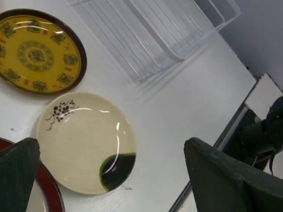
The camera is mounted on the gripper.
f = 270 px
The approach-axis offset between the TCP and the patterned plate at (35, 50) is twenty-five centimetres.
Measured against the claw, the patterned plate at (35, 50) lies left.
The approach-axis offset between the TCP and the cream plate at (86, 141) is thirteen centimetres.
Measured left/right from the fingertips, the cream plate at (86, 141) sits five centimetres to the left.
